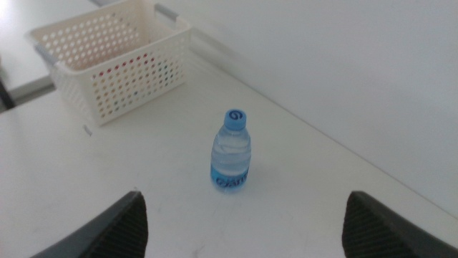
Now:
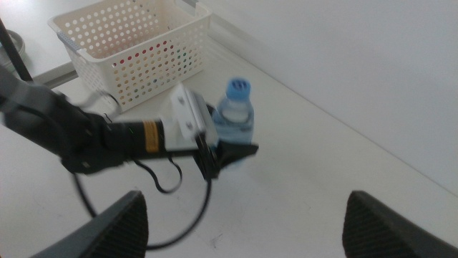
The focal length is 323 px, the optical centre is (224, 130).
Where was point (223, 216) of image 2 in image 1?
[206, 227]
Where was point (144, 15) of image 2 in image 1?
[124, 28]
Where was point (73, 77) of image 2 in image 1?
[51, 90]
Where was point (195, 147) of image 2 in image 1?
moved
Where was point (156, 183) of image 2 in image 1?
hidden
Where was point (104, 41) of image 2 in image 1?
[83, 54]
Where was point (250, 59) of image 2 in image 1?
[230, 72]
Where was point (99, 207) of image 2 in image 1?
[79, 220]
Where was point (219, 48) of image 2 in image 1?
[200, 61]
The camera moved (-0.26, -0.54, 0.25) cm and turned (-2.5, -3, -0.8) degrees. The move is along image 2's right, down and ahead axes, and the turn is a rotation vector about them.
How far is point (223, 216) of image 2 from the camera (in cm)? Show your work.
In image 1: (206, 227)
Lens distortion: small
Without the rotation = (206, 227) rotated by (2.5, 3, 0.8) degrees = (222, 212)
Shift in y = 212 - 216 = -4 px, too small to triangulate
Depth ≈ 51.5 cm
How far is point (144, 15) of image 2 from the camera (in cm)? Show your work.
In image 1: (124, 28)
Lens distortion: small
Without the rotation = (124, 28) rotated by (2.5, 3, 0.8) degrees = (142, 13)
Shift in x = 142 - 144 = -2 px, too small to triangulate
Depth ≈ 74.2 cm
